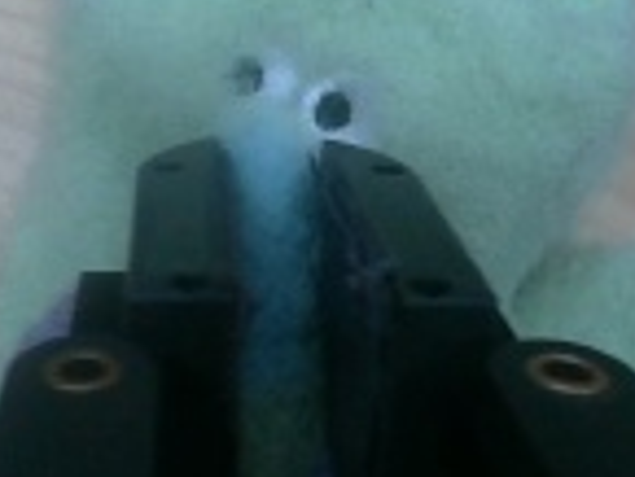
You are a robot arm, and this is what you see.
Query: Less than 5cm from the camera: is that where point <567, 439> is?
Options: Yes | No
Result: No
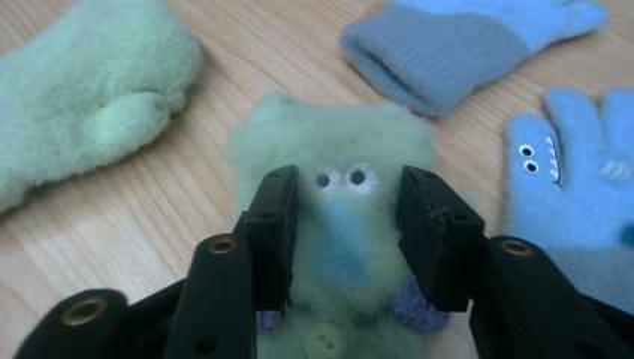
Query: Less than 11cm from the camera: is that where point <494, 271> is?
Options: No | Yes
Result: Yes
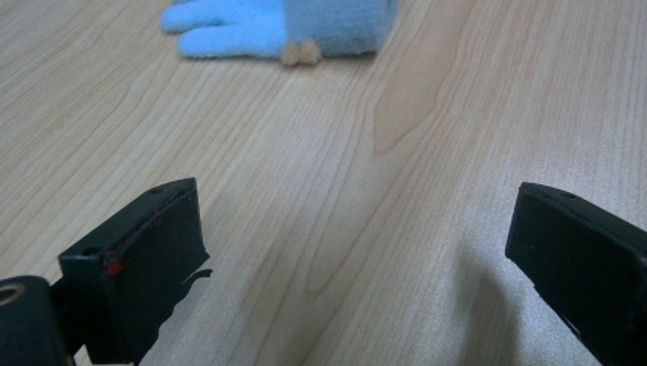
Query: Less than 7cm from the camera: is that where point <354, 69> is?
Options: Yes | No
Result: No
